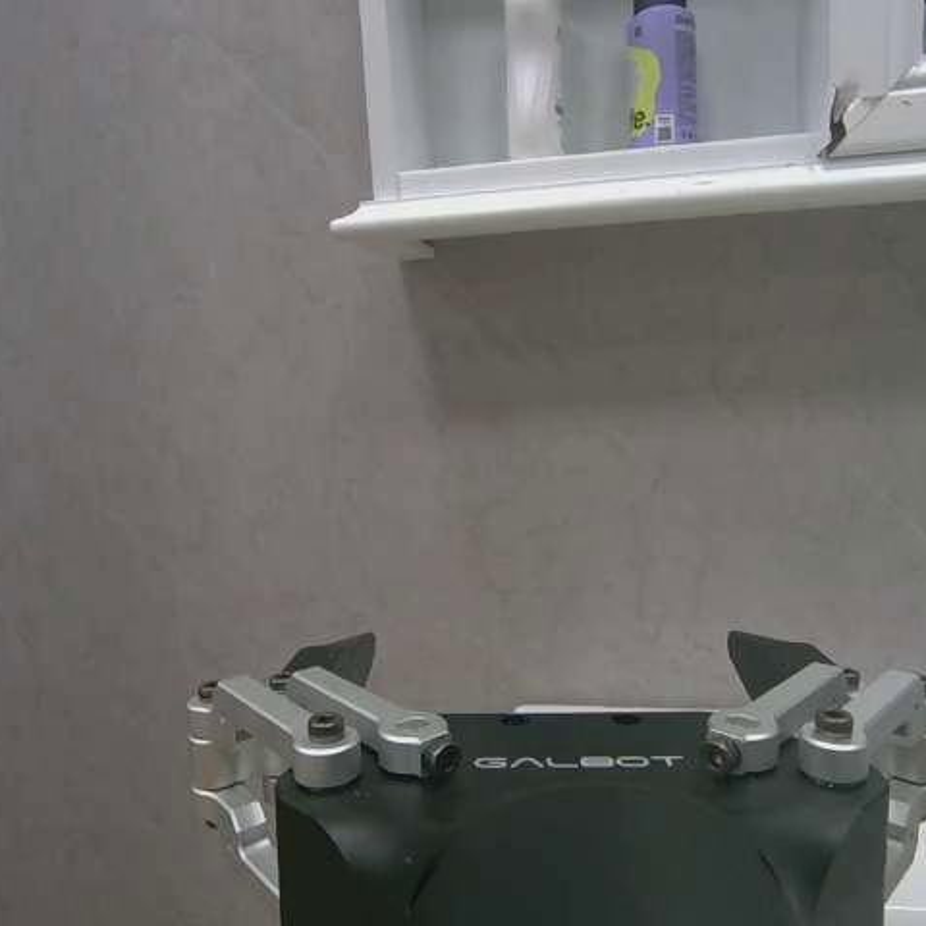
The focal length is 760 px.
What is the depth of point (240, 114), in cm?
58.3
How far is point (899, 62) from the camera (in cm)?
40.2
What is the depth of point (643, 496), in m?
0.576
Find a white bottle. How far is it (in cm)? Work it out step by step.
Pixel: (539, 120)
Opposite edges: (507, 80), (559, 79)
Span in the image = √((559 - 507)² + (80 - 79)²) = 52 px
Physical span ≈ 3.3 cm
Distance = focal length × physical span / span in the image = 760 × 3.3 / 52 = 48.2 cm
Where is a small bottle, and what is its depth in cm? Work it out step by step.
Pixel: (662, 120)
Opposite edges: (634, 74), (696, 72)
Span in the image = √((696 - 634)² + (74 - 72)²) = 62 px
Physical span ≈ 4.0 cm
Distance = focal length × physical span / span in the image = 760 × 4.0 / 62 = 49.0 cm
